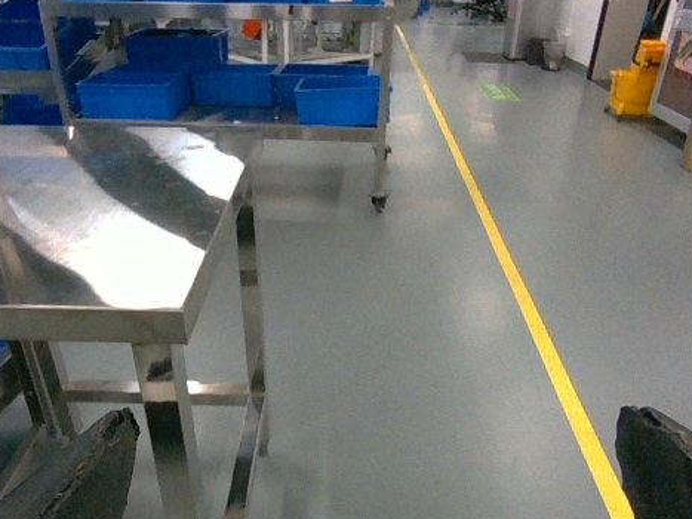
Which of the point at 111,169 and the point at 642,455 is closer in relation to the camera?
the point at 642,455

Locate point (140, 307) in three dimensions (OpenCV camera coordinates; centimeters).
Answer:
(-18.3, 4.3, 52.0)

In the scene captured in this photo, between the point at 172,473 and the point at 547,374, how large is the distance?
4.470ft

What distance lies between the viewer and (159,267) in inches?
23.43

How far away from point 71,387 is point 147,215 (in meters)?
0.784

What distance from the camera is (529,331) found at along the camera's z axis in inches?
76.49

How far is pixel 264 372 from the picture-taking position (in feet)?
4.259

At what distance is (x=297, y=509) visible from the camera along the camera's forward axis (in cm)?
125.9

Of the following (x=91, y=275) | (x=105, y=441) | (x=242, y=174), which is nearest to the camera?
(x=105, y=441)

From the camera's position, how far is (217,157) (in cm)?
92.6

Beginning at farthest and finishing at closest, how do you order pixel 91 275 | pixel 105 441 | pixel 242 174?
pixel 242 174
pixel 91 275
pixel 105 441

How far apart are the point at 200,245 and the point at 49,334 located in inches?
7.12

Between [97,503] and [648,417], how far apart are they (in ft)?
0.277

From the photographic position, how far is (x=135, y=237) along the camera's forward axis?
659 millimetres

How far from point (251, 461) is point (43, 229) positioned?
64.2 cm

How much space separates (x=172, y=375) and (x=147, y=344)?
0.040m

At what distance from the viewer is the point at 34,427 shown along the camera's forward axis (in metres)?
1.336

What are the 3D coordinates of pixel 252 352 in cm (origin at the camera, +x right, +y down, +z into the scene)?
(-19.8, 19.7, 124.7)

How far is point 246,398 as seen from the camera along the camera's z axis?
1.316 m

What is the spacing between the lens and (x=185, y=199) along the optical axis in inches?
30.29

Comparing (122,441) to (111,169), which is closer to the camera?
(122,441)

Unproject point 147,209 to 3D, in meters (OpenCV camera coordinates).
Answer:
(-0.247, -0.061, 0.735)
